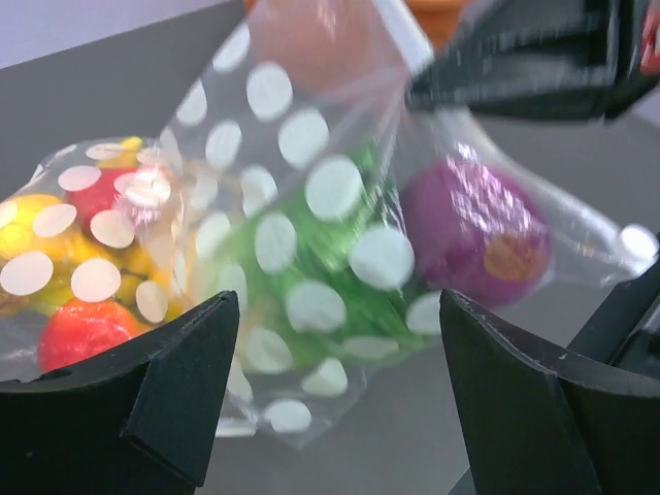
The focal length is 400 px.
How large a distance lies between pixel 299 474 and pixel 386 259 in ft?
0.657

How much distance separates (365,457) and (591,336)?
241 millimetres

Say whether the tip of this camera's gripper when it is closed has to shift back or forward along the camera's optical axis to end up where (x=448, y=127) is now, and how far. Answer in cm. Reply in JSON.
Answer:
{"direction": "forward", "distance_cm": 2.7}

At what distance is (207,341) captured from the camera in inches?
4.50

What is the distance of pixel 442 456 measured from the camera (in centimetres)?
30.4

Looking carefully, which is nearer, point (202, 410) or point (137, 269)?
point (202, 410)

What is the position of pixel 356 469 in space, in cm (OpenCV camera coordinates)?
(1.5, 16.3, 29.4)

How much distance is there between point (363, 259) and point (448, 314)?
0.053 m

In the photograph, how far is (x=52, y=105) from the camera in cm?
49.1

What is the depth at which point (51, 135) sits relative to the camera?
46.2 centimetres

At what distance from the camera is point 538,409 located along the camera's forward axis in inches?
2.91

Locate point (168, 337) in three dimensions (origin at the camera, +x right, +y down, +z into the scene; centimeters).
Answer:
(-4.1, 2.2, 9.8)

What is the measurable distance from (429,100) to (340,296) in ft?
0.316

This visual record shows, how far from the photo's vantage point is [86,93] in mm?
509

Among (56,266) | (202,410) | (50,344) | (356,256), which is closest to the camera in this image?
(202,410)

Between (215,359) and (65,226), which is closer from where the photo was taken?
(215,359)

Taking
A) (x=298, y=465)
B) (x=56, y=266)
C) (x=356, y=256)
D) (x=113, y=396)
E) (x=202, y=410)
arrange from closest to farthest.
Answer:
(x=113, y=396) < (x=202, y=410) < (x=356, y=256) < (x=56, y=266) < (x=298, y=465)

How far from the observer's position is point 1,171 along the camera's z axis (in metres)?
0.425

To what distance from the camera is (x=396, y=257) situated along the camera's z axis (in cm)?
17.8

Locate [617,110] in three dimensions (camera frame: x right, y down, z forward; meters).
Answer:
(0.123, -0.060, 0.174)

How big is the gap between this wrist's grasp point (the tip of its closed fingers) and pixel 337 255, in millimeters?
41

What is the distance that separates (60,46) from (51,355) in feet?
1.768

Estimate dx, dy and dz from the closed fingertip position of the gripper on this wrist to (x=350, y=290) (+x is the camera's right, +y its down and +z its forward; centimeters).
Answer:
(0.6, 0.0, 3.7)

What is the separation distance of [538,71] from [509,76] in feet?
0.036

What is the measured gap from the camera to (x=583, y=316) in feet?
1.252

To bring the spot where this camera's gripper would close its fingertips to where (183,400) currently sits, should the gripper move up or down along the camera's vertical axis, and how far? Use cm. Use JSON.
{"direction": "down", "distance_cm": 1.8}

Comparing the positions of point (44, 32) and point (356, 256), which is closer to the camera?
point (356, 256)
